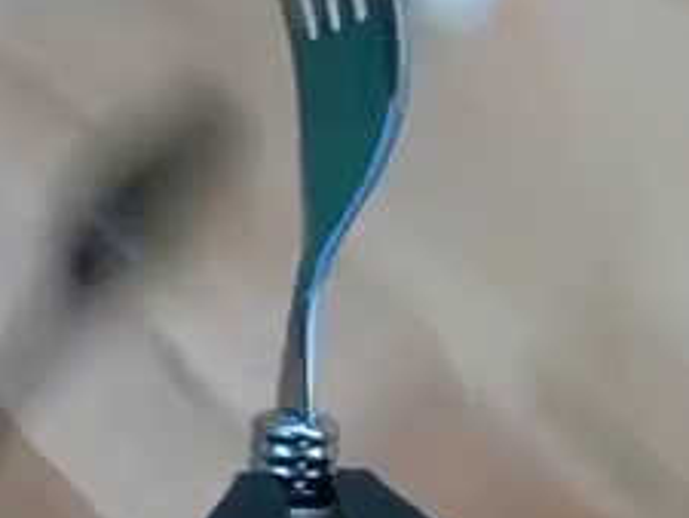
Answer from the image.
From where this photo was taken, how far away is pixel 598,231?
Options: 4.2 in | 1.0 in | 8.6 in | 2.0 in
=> 8.6 in
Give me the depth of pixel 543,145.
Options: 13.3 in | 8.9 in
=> 8.9 in
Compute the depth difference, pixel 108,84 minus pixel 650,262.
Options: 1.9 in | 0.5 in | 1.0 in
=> 1.9 in
